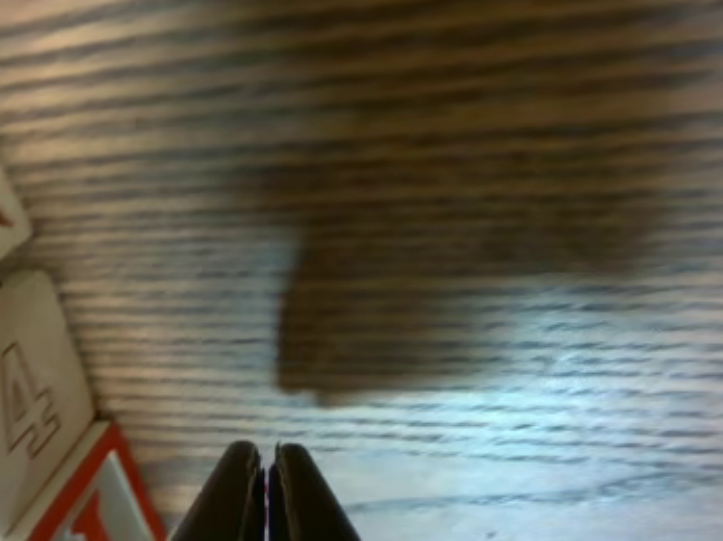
<question>depth from camera for the spot at pixel x=415, y=288
[A] 0.227 metres
[B] 0.097 metres
[C] 0.064 metres
[D] 0.149 metres</question>
<answer>[B]</answer>
<question>How much distance separates the camera from the spot at pixel x=173, y=304?
[A] 0.023 metres
[B] 0.049 metres
[C] 0.104 metres
[D] 0.218 metres</question>
<answer>[C]</answer>
<question>camera to the spot at pixel x=221, y=467 distance pls
[A] 0.161 metres
[B] 0.084 metres
[C] 0.043 metres</question>
<answer>[B]</answer>
<question>What distance separates the spot at pixel x=173, y=304 from the spot at pixel x=580, y=9?
[A] 0.069 metres
[B] 0.034 metres</question>
<answer>[A]</answer>
